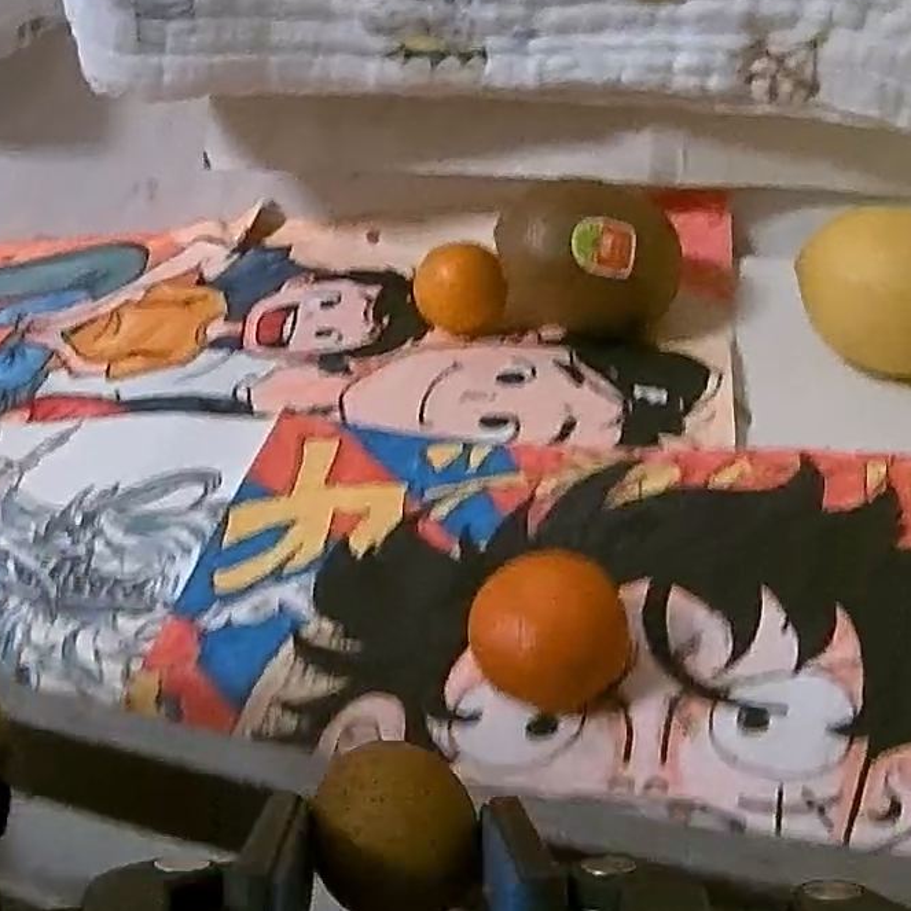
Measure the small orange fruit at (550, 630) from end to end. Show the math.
Physical span ≈ 3.3 cm
Endpoints: (497, 572), (606, 691)
Span in the image = √((606 − 497)² + (691 − 572)²) = 161 px
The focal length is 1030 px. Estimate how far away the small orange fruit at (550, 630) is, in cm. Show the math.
Distance = focal length × physical span / span in the image = 1030 × 3.3 / 161 = 21.1 cm
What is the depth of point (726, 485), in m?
0.265
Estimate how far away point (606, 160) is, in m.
0.367
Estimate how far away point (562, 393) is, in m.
0.321
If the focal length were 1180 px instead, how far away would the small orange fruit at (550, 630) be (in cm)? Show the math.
Distance = focal length × physical span / span in the image = 1180 × 3.3 / 161 = 24.2 cm
